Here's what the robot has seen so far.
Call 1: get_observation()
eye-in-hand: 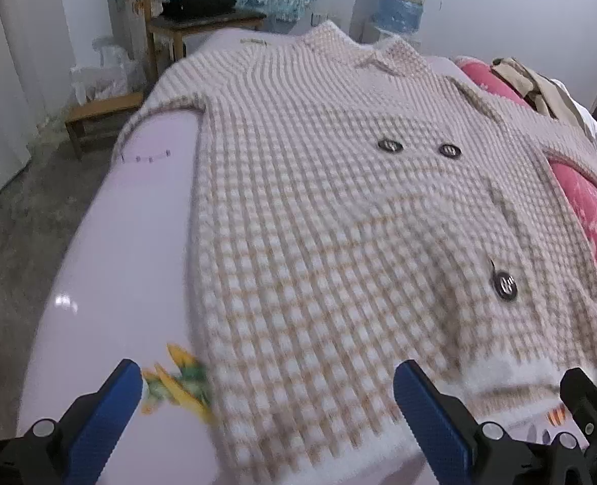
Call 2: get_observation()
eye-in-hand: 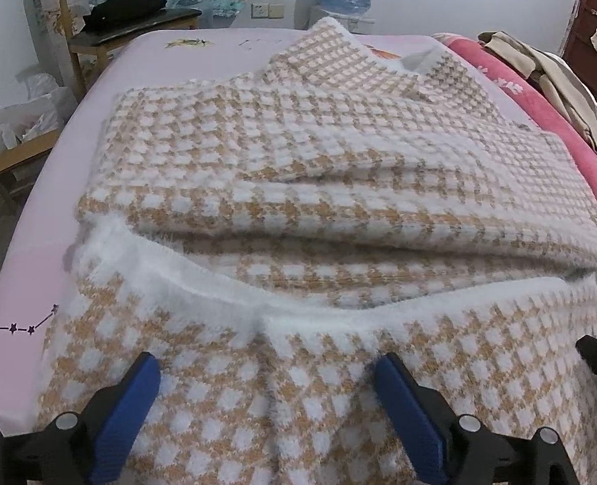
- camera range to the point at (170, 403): 3.5 in
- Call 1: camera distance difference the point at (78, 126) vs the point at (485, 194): 23.9 in
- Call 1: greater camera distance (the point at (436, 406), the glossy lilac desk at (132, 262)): the glossy lilac desk at (132, 262)
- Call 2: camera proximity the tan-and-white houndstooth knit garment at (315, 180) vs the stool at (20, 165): the tan-and-white houndstooth knit garment
